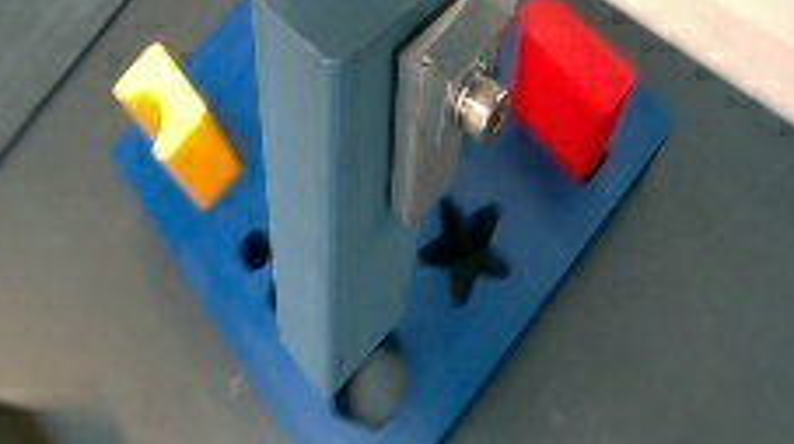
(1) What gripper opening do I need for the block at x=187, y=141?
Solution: 0.029 metres.
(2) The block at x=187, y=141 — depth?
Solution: 0.272 metres.
